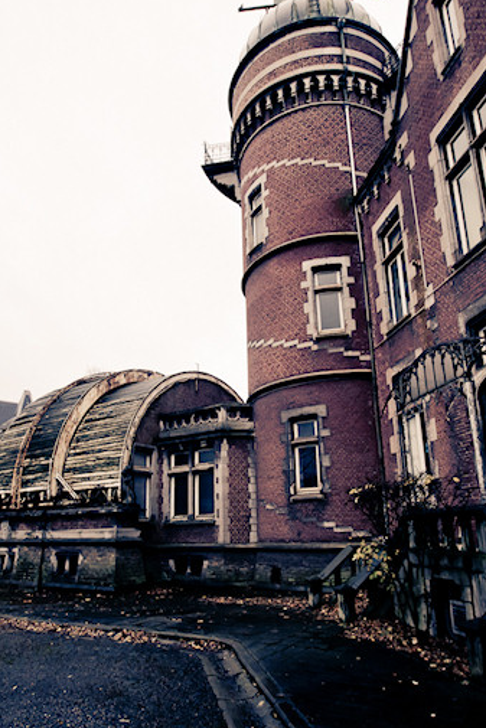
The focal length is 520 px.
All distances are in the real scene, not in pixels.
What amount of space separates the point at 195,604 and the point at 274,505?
3390mm

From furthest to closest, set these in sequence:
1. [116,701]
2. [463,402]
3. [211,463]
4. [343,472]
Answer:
1. [211,463]
2. [343,472]
3. [463,402]
4. [116,701]

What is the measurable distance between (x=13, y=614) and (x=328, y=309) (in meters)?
10.8

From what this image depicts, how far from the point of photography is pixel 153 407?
18.1 m

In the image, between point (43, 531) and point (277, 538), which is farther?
point (43, 531)

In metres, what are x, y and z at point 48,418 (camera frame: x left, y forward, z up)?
(7.52, 20.58, -2.11)

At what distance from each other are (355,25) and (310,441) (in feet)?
45.0

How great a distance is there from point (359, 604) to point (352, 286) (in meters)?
8.22

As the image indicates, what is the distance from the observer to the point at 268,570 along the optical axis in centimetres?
1424

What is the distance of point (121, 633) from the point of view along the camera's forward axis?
31.1ft

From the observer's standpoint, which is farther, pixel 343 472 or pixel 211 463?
pixel 211 463

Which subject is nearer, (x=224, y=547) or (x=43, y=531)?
(x=224, y=547)

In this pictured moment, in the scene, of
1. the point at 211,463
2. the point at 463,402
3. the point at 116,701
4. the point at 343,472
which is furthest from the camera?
the point at 211,463

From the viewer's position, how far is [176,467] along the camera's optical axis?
57.3 ft

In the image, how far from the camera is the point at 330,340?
14.4m

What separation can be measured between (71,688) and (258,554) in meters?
8.86

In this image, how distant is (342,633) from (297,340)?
815 centimetres

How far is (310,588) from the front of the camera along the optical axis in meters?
10.9

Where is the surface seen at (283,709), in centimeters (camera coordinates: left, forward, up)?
(-40, 512, -335)

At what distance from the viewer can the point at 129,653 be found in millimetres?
7879

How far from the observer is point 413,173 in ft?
35.1

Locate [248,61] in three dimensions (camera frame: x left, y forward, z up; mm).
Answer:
(-213, 18010, 10635)

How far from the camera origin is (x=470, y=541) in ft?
22.3
